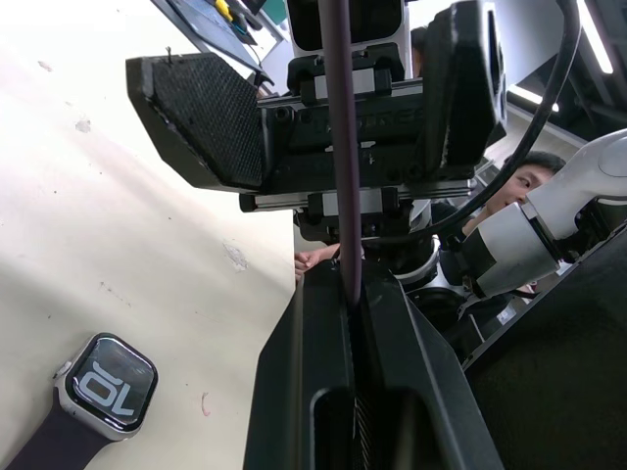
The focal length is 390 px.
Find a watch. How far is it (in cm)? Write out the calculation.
Location: (103, 391)
Edge pixels: (53, 399), (128, 437)
Apparent size = √((128 − 53)² + (437 − 399)²) = 84 px
Physical size ≈ 3.0 cm
Distance = focal length × physical size / apparent size = 390 × 3.0 / 84 = 13.9 cm
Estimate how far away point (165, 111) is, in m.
0.070
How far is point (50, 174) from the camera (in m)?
0.198
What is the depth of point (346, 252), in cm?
7.1
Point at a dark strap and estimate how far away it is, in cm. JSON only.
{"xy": [64, 445], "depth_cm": 13.0}
